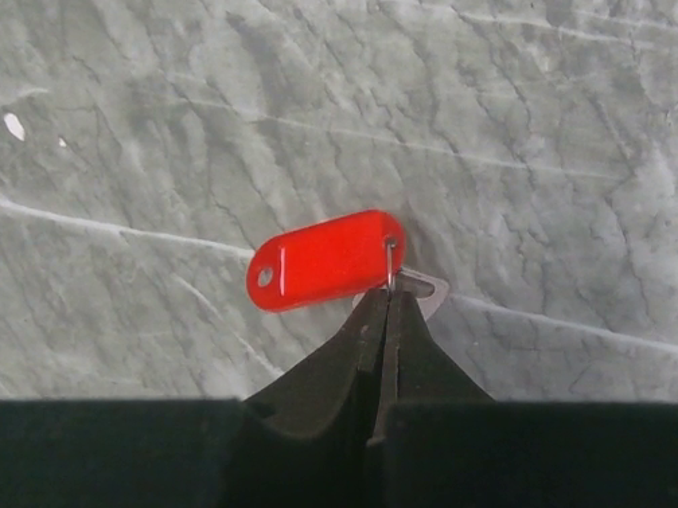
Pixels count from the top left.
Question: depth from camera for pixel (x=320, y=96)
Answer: I'd estimate 154 mm.

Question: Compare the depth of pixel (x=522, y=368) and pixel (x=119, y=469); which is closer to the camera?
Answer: Pixel (x=119, y=469).

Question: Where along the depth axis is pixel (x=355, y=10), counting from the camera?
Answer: The camera is 144 mm from pixel (x=355, y=10).

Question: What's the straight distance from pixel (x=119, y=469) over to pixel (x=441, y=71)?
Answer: ~129 mm

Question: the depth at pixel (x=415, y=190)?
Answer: I'd estimate 155 mm.

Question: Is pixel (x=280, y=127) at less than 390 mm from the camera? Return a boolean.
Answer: True

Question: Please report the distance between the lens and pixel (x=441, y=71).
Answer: Looks like 143 mm.

